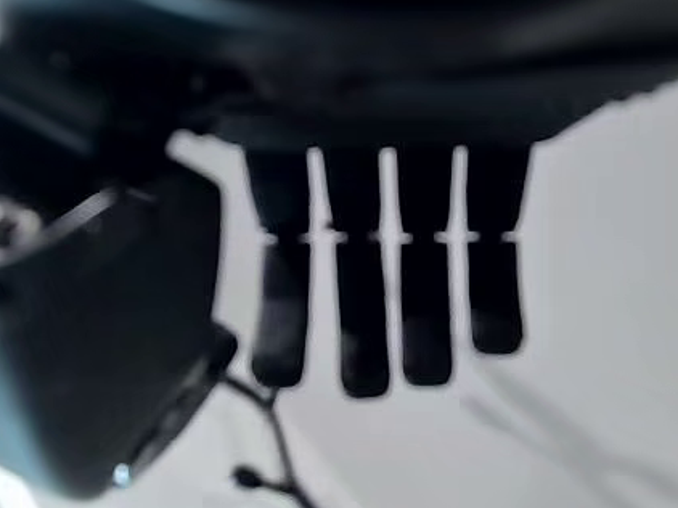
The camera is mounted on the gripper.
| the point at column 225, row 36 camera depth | 0.05 m |
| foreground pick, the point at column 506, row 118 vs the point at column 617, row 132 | The point at column 506, row 118 |
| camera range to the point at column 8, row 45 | 0.05 m |
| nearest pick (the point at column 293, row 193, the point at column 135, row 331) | The point at column 135, row 331 |
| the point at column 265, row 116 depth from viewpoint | 0.07 m |
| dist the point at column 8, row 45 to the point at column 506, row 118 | 0.06 m |
